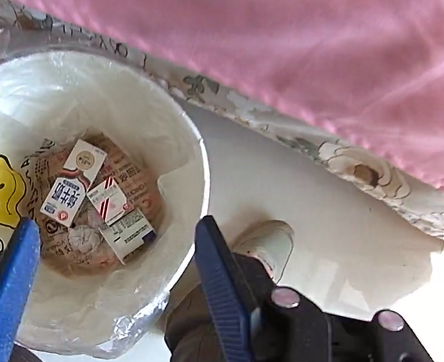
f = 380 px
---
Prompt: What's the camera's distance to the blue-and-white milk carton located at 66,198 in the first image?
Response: around 495 millimeters

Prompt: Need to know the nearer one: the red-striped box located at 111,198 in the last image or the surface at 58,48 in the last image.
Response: the surface at 58,48 in the last image

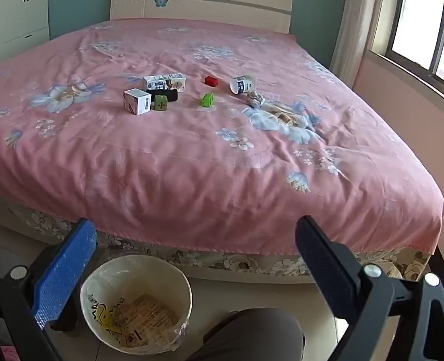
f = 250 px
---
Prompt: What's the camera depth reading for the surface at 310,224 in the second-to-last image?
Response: around 625 millimeters

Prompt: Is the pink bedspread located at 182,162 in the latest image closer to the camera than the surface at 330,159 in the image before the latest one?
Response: no

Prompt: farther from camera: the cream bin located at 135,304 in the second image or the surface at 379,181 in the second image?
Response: the cream bin located at 135,304 in the second image

